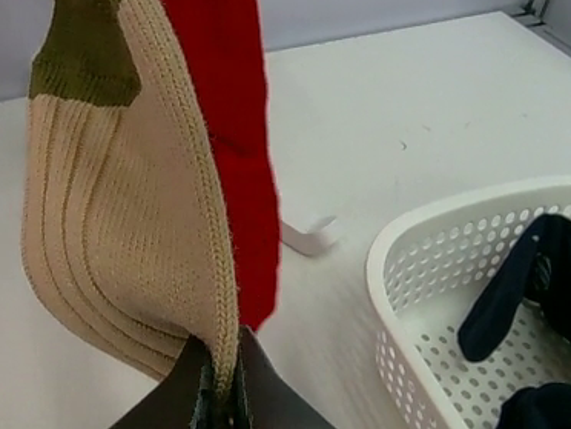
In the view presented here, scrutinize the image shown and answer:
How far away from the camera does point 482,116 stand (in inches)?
25.37

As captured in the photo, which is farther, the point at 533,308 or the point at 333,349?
the point at 533,308

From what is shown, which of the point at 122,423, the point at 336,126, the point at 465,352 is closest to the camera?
the point at 122,423

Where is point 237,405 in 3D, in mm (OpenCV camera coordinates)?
(-8, 30, 93)

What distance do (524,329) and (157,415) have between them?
0.396 metres

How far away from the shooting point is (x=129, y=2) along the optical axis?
0.392 ft

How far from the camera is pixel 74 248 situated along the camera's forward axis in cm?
14.4

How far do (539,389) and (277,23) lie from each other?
52.8 centimetres

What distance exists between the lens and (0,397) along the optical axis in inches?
13.83

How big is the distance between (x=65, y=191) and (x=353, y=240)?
0.360 meters

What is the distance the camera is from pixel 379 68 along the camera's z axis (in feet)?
2.276

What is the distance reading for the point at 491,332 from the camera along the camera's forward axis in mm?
384

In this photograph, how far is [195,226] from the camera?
0.395 feet

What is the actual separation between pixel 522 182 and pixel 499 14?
0.487 metres

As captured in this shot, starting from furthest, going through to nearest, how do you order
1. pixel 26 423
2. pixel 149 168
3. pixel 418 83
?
pixel 418 83
pixel 26 423
pixel 149 168

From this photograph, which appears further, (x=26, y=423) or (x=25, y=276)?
(x=25, y=276)

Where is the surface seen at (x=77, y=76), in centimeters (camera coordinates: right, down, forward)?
(-5.2, -3.5, 15.1)

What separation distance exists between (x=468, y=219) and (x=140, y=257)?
1.016 feet

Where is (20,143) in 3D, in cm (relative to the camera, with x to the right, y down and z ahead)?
(-24.0, -6.4, 53.6)

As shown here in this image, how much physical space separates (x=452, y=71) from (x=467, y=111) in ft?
0.261

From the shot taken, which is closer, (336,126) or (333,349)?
(333,349)

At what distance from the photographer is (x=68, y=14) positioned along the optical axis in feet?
0.498

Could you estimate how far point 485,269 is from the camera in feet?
1.454
